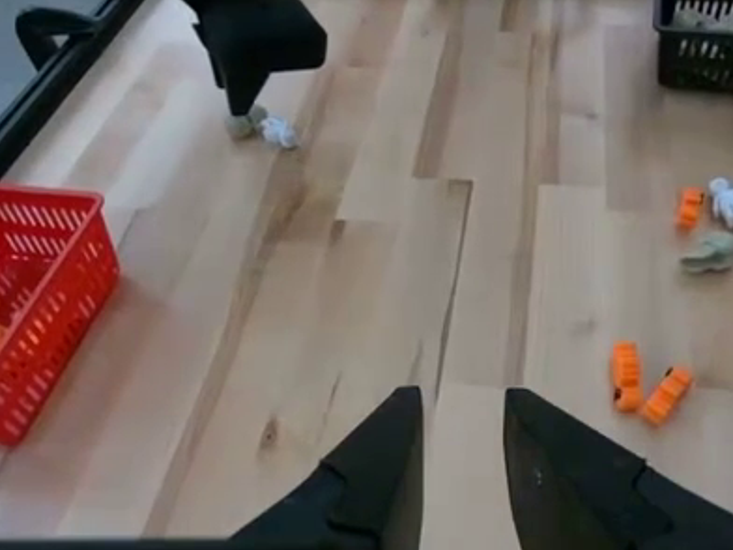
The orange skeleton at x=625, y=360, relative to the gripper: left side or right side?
Right
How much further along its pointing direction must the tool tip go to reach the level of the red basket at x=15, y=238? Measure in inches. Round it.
11 in
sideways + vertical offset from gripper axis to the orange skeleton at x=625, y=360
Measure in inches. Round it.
4 in to the right, 3 in down
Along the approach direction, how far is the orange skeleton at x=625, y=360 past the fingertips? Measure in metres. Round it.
0.19 m
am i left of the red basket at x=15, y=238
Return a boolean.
False
